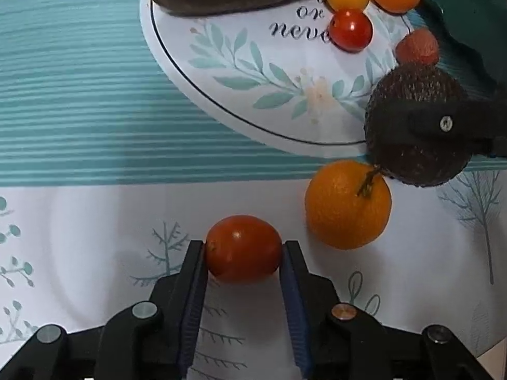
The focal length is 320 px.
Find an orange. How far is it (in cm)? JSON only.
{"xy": [345, 197], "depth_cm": 12.0}
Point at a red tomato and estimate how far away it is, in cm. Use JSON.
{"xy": [351, 28], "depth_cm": 16.4}
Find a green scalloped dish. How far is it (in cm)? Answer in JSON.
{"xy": [478, 16], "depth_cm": 24.8}
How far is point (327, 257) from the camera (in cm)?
14.4
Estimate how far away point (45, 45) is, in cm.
14.2
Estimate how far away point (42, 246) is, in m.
0.117
